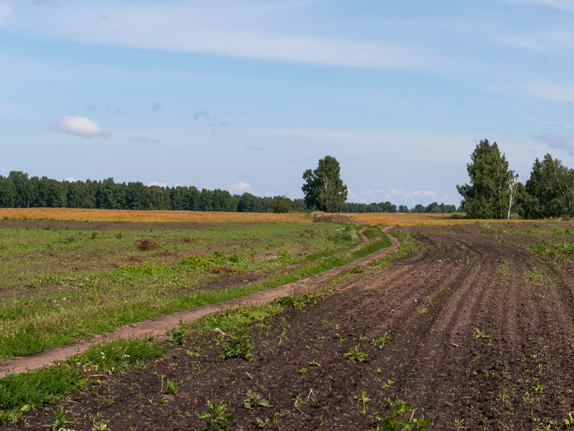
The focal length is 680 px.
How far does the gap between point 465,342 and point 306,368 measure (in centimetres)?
399

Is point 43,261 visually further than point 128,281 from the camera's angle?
Yes

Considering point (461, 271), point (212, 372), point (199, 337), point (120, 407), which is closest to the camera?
point (120, 407)

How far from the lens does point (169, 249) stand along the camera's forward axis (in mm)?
40573

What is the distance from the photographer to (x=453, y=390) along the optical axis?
10.7 meters

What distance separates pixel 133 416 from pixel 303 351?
452 centimetres

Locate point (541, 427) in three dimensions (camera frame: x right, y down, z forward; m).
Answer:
(3.42, 2.87, 8.80)

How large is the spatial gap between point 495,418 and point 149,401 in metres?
5.14

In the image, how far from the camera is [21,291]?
22484 mm

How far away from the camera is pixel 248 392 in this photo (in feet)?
35.5

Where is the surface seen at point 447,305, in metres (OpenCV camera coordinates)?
(4.67, 2.62, 19.33)

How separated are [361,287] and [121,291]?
7.89 metres

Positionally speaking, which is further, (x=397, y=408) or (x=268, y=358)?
(x=268, y=358)

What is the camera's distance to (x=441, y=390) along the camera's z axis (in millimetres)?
10748

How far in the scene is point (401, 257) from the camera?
3762 centimetres

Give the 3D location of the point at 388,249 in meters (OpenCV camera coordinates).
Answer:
(6.91, 2.29, 45.53)

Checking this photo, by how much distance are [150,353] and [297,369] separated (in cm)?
324

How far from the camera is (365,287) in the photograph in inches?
933

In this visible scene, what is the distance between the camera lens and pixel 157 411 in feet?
33.2

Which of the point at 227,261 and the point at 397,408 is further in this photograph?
the point at 227,261

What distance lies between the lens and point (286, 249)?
4136 cm

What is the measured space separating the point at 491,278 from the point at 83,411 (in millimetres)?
19305

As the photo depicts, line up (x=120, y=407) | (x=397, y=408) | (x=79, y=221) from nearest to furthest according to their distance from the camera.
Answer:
(x=397, y=408)
(x=120, y=407)
(x=79, y=221)
